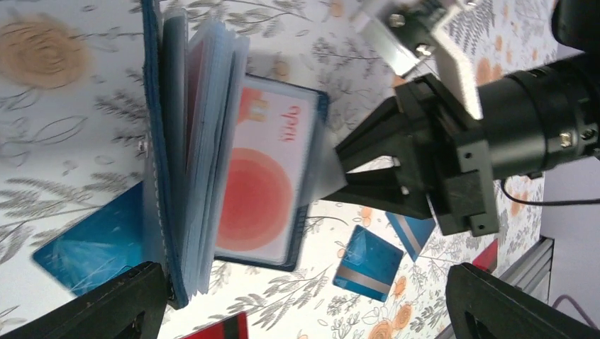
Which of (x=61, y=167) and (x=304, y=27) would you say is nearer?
(x=61, y=167)

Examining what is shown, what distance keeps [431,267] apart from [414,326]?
6.9cm

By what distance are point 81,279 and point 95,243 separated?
18 mm

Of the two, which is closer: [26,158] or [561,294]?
[26,158]

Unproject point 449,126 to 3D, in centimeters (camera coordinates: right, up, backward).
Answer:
(7.5, 2.2, -15.4)

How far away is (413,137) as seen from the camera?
0.16m

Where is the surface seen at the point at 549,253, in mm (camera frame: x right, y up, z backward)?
(544, -183, -660)

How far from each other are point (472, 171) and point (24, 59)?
19.8 centimetres

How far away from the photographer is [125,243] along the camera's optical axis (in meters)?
0.15

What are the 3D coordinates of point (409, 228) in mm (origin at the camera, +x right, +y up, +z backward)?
(111, -60, -311)

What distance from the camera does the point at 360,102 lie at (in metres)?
0.25

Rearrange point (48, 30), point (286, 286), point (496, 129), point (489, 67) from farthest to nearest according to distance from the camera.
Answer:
point (489, 67)
point (286, 286)
point (496, 129)
point (48, 30)

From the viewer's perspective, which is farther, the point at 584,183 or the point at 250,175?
the point at 584,183

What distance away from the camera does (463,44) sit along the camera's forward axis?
0.34 meters

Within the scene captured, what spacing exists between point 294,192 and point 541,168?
133mm

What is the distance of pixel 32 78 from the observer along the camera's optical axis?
0.411 feet

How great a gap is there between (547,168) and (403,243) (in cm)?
16.7

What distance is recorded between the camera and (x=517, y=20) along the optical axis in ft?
1.36

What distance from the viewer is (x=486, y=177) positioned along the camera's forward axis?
0.14 meters

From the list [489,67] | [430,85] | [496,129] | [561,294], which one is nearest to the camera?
[496,129]

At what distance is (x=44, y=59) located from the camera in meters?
0.13

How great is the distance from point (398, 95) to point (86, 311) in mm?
185

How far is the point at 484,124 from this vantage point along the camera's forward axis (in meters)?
0.16
